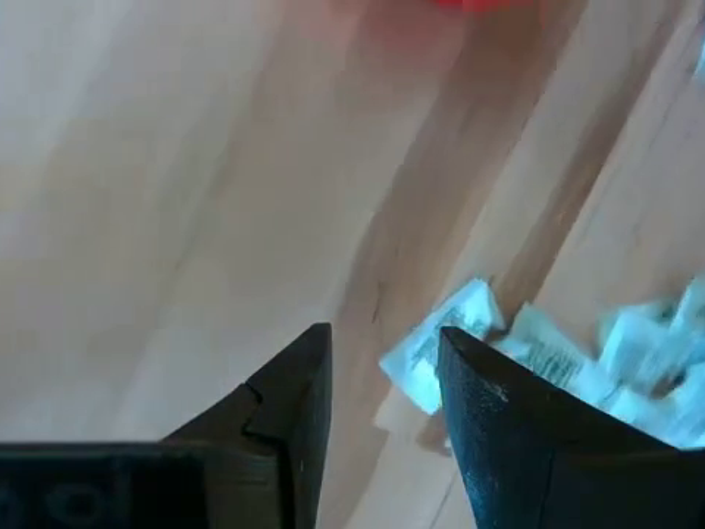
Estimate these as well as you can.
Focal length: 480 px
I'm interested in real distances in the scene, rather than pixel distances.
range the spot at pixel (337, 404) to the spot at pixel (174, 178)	123 mm
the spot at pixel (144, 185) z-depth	199 mm
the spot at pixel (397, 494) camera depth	227 mm
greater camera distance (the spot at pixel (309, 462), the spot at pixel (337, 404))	the spot at pixel (337, 404)
